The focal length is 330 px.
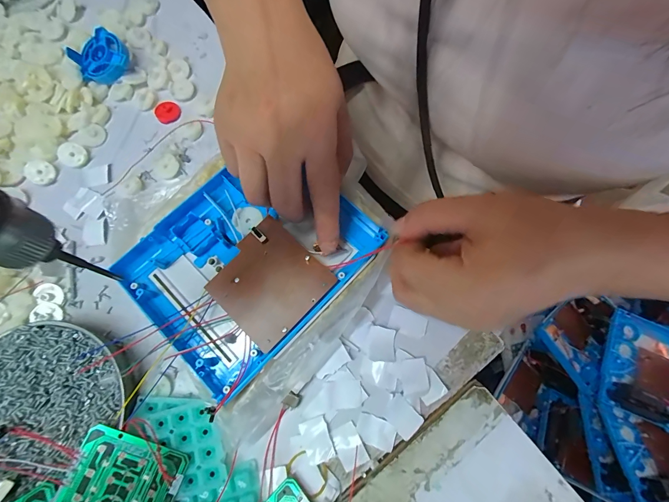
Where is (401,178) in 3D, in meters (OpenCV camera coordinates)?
(0.065, -0.071, 0.320)

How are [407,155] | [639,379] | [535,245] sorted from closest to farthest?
[535,245] → [407,155] → [639,379]

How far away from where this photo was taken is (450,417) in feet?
0.78

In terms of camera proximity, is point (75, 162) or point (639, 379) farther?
point (639, 379)

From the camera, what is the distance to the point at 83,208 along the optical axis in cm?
30.0

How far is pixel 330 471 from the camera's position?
24.3 cm

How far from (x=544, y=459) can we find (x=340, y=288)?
0.19 metres

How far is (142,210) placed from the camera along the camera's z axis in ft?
0.95

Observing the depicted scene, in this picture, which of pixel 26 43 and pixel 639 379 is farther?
pixel 639 379

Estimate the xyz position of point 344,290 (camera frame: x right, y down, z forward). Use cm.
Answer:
(0.7, 2.9, 23.7)

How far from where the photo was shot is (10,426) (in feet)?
0.77

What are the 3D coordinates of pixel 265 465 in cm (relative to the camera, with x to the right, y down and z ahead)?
(-5.1, 16.0, 24.6)

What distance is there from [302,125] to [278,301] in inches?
4.75

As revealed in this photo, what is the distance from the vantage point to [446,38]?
18.1 centimetres

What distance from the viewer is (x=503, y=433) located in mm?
234

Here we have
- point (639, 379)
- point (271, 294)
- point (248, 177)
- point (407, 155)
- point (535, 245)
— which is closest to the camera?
point (535, 245)

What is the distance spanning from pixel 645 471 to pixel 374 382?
1.861 ft

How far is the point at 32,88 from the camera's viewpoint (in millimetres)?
327

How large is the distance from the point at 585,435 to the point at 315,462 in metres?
0.57

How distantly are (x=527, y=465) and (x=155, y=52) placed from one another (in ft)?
1.62

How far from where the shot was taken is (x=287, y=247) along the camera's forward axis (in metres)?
0.25

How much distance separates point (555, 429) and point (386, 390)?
51.4 cm

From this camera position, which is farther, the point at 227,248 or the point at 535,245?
the point at 227,248
